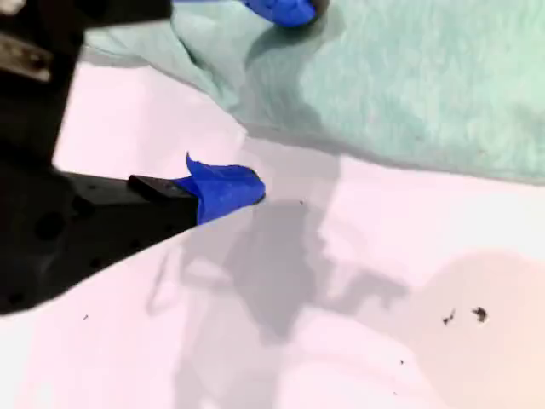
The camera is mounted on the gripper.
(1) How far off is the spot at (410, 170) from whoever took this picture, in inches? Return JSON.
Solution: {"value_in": 3.4}
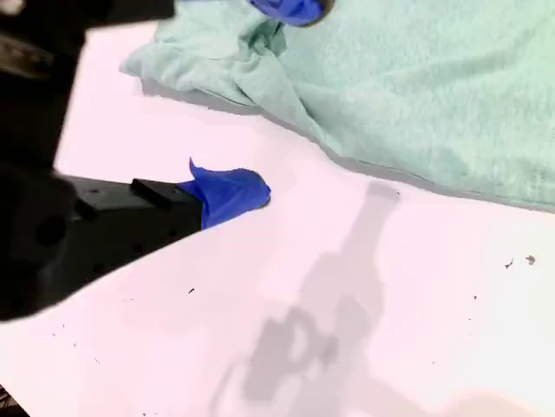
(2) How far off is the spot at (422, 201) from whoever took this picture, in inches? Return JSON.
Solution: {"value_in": 5.6}
